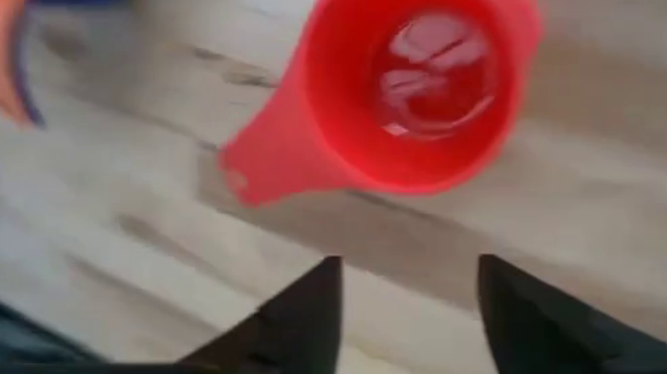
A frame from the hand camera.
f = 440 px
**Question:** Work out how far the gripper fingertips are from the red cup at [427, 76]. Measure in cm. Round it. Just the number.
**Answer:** 10

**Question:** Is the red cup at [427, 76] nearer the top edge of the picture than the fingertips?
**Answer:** yes

